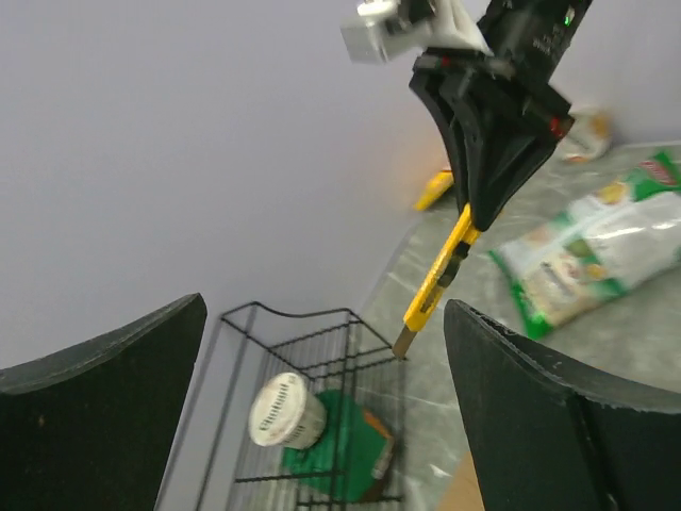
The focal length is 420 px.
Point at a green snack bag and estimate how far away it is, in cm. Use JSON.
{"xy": [615, 236], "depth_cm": 51.3}
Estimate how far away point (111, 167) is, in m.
0.53
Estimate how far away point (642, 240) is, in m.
0.50
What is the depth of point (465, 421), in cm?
12.4
